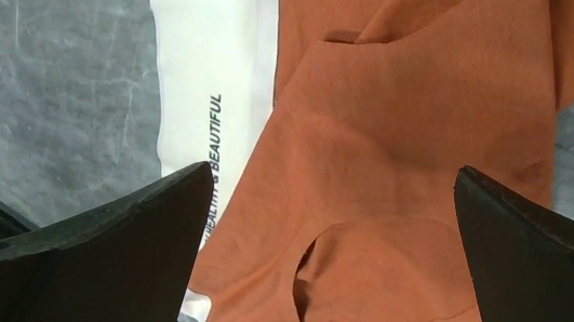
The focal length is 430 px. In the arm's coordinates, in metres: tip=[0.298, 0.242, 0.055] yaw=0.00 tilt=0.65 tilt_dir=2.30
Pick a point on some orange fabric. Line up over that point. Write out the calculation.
Orange fabric: at (419, 71)
Where the gripper would land: (370, 137)
Gap right in the picture ≈ 0.021 m
Gap up in the picture ≈ 0.032 m
Picture right, in the arm's axes = (cos(yaw), sin(yaw)) = (cos(0.00), sin(0.00)) = (1.000, 0.000)
Picture up, in the arm's axes = (-sin(yaw), cos(yaw)) = (0.000, 1.000)
Move = gap right × picture right + gap up × picture up = 0.021 × (1.000, 0.000) + 0.032 × (0.000, 1.000) = (0.021, 0.032) m
Goal = tip + move = (0.298, 0.242) + (0.021, 0.032) = (0.319, 0.274) m
Distance to move = √(0.021² + 0.032²) = 0.038 m
Lined up before the move (within 0.02 m)? 0.038 ≥ 0.02, so no
